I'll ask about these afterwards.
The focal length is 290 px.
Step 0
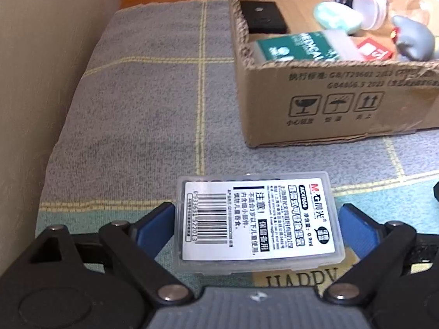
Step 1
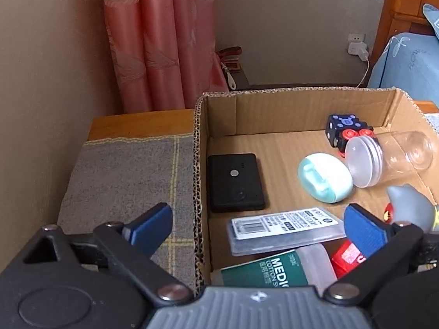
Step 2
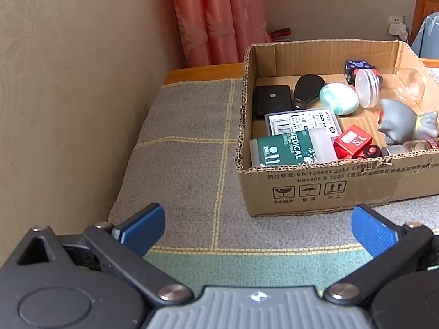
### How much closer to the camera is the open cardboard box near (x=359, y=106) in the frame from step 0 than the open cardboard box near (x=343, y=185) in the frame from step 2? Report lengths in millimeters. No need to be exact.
65 millimetres

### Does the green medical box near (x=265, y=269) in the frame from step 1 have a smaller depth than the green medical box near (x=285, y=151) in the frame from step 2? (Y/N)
Y

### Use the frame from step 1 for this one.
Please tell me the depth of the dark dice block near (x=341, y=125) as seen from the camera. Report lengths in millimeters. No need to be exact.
326 millimetres

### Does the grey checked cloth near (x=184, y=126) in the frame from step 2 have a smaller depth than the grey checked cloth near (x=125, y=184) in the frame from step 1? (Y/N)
N

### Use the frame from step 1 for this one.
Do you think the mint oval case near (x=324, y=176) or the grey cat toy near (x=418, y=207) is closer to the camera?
the grey cat toy

